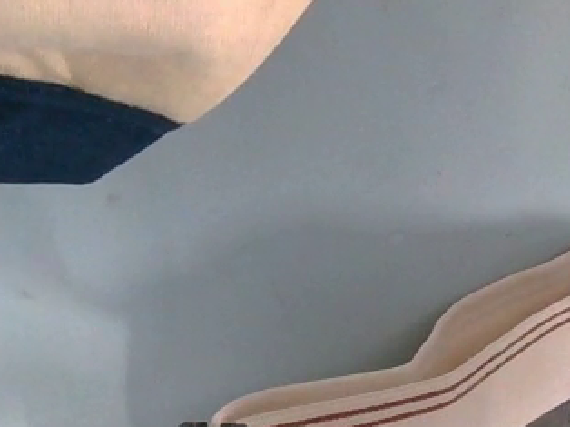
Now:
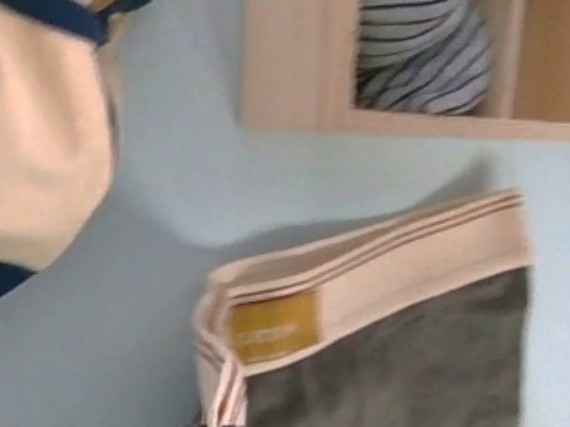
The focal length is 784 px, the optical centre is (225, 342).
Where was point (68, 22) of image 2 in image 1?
out of view
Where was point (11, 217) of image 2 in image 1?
out of view
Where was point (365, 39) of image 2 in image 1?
out of view
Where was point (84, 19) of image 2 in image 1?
out of view
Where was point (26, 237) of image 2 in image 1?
[174, 42]
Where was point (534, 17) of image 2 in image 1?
out of view
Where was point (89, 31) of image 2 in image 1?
out of view
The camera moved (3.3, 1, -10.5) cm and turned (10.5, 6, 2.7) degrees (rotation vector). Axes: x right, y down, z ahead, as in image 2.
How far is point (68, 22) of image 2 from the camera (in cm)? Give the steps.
Same point in image 1: out of view, so can't triangulate
Estimated depth ~ 18.1 cm
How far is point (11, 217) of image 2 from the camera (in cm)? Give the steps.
Same point in image 1: out of view, so can't triangulate
Estimated depth ~ 18.7 cm
